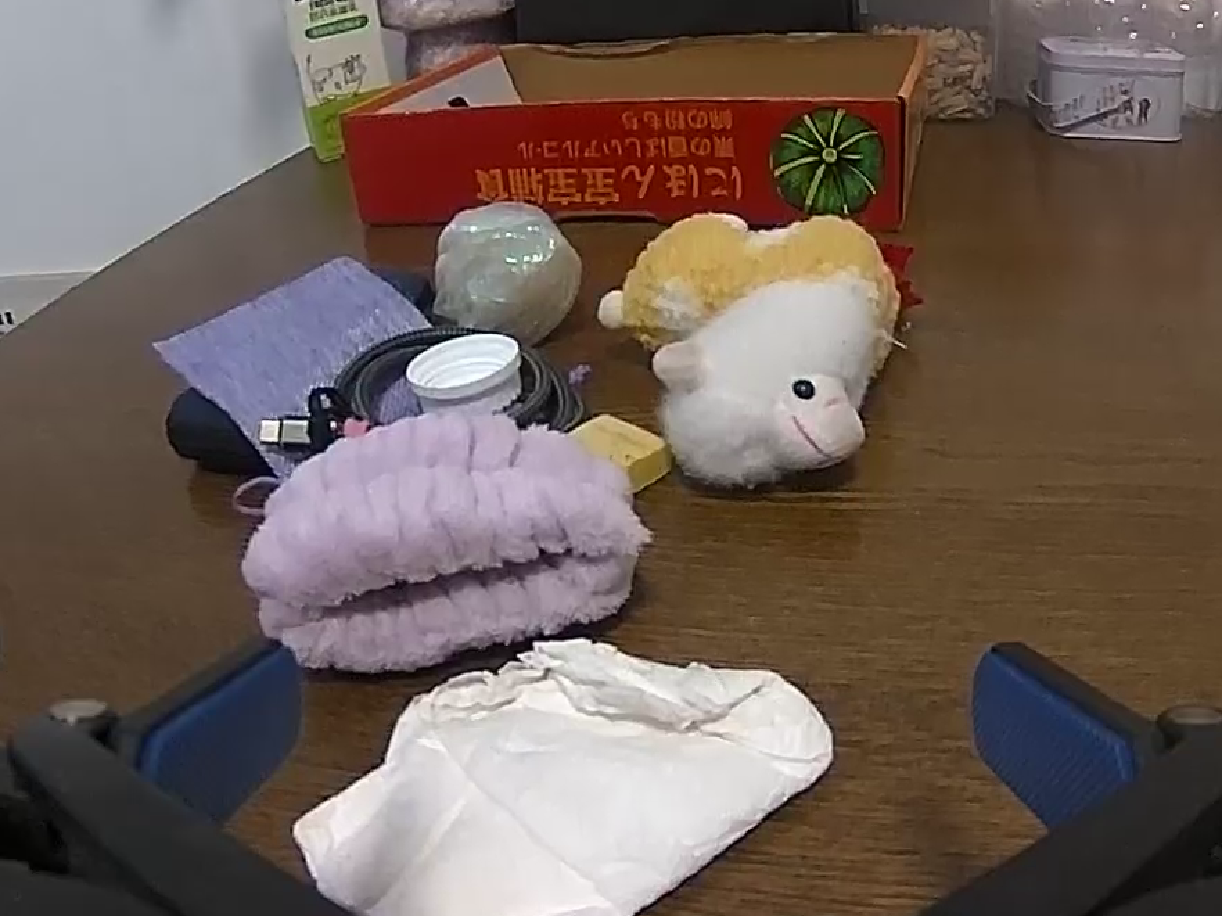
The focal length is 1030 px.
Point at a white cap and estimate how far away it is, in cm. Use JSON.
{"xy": [468, 374], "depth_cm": 35.7}
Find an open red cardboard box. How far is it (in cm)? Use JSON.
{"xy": [639, 157], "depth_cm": 53.9}
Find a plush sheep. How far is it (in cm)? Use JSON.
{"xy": [764, 351], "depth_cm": 31.2}
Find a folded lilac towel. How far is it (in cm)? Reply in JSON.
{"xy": [452, 566], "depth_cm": 24.6}
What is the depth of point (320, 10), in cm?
74.7
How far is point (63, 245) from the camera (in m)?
1.138
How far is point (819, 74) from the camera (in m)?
0.705
